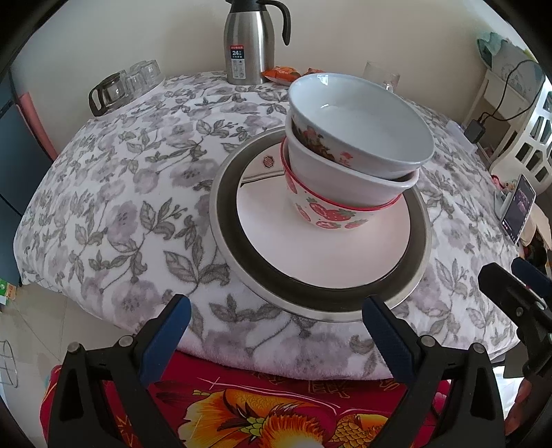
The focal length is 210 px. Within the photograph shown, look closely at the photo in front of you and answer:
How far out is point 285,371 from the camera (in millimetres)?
175

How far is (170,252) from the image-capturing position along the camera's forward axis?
0.751ft

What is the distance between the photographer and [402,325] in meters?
0.076

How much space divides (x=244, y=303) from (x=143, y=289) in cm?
12.2

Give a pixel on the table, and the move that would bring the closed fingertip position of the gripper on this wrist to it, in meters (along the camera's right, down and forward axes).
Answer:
(114,193), offset (-0.267, -0.108, 0.141)

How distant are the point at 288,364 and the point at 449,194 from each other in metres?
0.382

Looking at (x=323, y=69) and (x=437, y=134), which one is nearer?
(x=437, y=134)

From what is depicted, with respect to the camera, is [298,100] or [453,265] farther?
[453,265]

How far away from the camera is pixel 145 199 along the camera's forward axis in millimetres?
264

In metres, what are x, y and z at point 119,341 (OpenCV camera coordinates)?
(-0.063, 0.042, 0.060)

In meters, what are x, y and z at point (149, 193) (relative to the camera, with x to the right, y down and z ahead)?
(-0.187, -0.065, 0.270)

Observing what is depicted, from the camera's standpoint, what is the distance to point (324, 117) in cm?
14.7

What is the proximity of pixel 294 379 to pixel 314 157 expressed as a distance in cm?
20.3

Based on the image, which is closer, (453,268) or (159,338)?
(159,338)

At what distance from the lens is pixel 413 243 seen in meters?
0.176

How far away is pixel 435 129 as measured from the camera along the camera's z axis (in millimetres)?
395

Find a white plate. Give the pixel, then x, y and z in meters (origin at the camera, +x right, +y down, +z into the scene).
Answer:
(321, 241), at (0.044, 0.004, 0.200)

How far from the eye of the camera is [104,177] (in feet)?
0.945

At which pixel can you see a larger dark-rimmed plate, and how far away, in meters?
[224, 220], 0.178 meters
